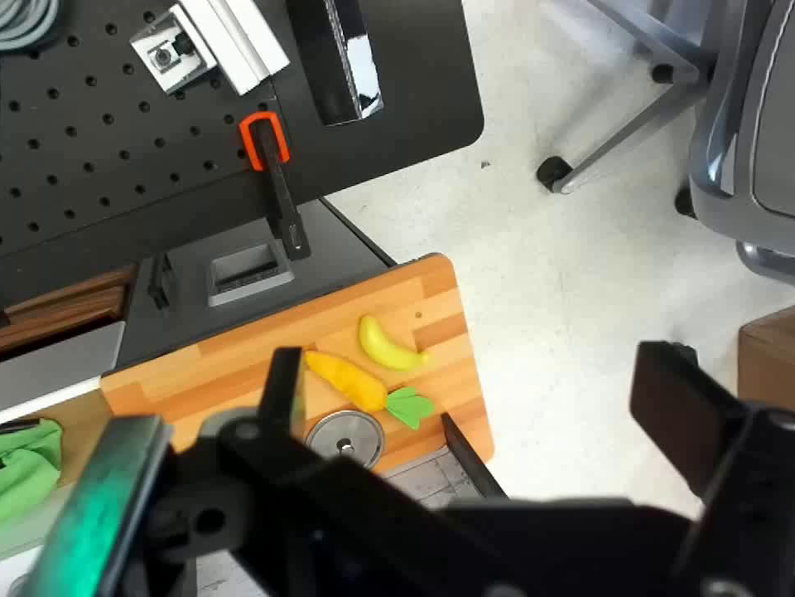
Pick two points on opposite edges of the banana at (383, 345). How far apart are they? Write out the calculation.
Real span: about 8.1 cm
Opposite edges: (359, 328), (416, 367)
Span in pixels = sqrt((416 - 359)^2 + (367 - 328)^2) = 69 px
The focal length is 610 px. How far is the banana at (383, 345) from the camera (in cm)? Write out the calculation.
Distance = focal length * real span / span in pixels = 610 * 8.1 / 69 = 71.6 cm
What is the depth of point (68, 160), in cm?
41.8
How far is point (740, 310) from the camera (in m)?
1.560
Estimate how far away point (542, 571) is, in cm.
8.0
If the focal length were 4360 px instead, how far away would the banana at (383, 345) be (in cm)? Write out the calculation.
Distance = focal length * real span / span in pixels = 4360 * 8.1 / 69 = 511.8 cm
